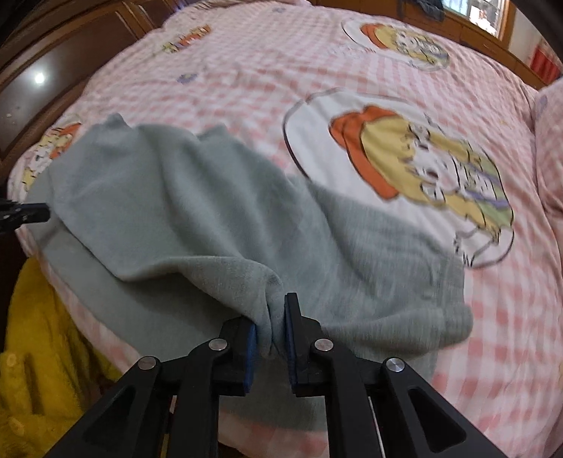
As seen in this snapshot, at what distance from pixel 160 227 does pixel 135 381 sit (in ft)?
0.51

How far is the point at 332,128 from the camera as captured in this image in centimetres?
26.8

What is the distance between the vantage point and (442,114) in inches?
11.68

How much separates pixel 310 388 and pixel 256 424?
0.10 meters

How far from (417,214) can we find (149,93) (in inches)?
20.38

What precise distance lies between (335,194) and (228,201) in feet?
0.27

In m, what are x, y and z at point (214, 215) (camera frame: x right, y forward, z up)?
(-0.051, 0.173, 0.011)

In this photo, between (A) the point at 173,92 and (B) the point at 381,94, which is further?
(A) the point at 173,92

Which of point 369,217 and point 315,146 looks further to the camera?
point 315,146

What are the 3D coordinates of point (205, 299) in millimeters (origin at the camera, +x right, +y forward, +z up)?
(-53, 151, -49)

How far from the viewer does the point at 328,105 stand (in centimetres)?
29.8

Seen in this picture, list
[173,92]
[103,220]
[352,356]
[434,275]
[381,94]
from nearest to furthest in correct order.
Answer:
[352,356], [434,275], [103,220], [381,94], [173,92]

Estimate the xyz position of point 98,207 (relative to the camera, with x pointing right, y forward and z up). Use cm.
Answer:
(-20.1, 19.8, 2.7)

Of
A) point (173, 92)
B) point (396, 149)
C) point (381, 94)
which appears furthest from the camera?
point (173, 92)

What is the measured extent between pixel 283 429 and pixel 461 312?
0.489 feet

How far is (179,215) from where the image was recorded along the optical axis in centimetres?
18.0

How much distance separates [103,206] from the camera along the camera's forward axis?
19.8cm

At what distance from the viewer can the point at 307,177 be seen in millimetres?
218

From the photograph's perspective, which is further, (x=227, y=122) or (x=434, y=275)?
(x=227, y=122)

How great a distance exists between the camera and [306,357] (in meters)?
0.07

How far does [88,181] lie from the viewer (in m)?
0.22

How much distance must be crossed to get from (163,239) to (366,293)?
16.4cm

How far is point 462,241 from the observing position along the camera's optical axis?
17.6 cm
